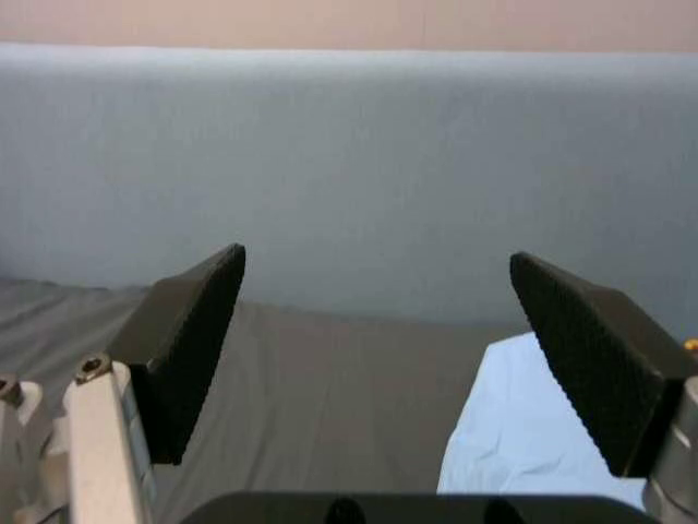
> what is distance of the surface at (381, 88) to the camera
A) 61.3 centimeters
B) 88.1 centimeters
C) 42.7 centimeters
A)
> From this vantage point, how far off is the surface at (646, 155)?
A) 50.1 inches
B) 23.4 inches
B)
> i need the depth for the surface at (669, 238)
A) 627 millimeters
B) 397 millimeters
A)
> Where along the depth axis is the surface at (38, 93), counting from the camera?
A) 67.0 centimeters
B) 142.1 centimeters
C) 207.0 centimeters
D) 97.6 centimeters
A)
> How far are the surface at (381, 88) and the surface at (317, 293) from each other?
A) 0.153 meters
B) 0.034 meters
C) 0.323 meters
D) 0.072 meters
C)
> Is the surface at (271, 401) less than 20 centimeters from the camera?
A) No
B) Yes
A)
